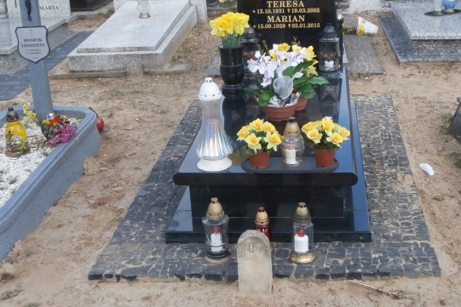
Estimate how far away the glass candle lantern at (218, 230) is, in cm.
270.4
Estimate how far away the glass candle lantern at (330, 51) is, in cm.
417.4
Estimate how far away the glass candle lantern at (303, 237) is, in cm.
252.5
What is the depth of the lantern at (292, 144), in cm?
286.0
